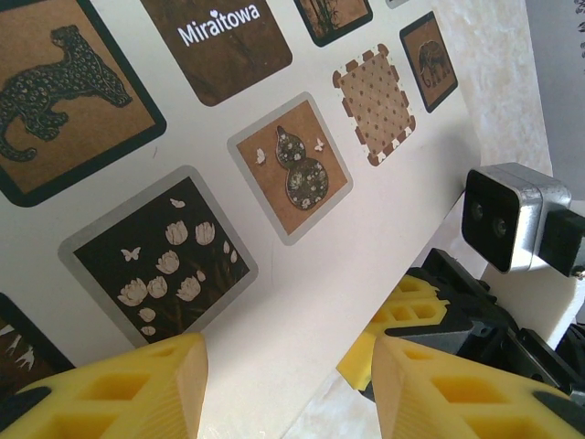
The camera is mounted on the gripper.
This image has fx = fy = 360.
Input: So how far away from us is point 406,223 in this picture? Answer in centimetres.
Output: 15.5 centimetres
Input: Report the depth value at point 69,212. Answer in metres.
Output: 0.079 metres
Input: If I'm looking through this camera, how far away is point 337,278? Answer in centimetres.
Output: 13.0 centimetres
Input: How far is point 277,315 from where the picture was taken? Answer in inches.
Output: 4.4 inches
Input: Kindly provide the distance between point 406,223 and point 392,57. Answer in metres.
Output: 0.070 metres
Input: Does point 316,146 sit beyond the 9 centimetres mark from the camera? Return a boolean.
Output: true
